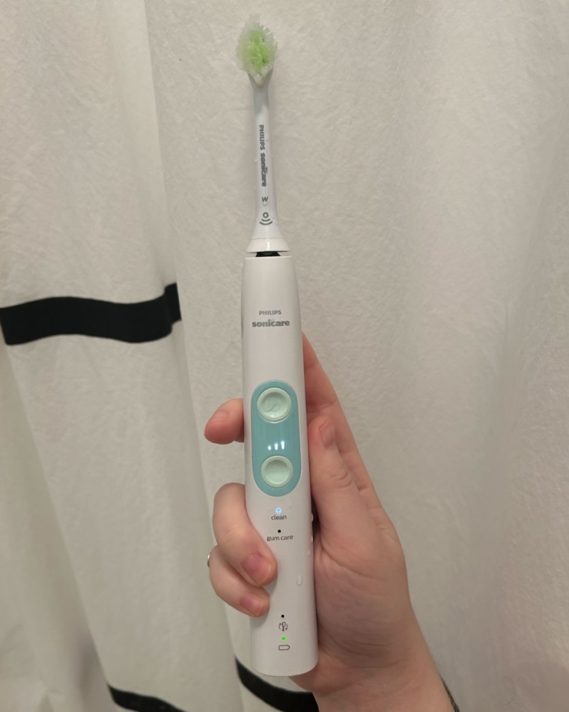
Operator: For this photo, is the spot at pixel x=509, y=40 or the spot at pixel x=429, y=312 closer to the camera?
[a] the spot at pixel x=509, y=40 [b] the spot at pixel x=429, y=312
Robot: a
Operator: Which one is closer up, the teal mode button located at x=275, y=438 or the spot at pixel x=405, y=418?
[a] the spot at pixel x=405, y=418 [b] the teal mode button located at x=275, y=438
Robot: b
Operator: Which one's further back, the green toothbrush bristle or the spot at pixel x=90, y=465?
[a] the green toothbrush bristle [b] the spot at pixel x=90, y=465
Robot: b
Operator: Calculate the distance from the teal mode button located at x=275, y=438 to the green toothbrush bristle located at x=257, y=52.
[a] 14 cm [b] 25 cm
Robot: a
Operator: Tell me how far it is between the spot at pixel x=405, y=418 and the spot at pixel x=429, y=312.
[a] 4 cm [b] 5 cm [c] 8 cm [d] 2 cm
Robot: b
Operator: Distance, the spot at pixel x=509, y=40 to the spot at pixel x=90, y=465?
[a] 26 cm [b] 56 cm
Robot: a
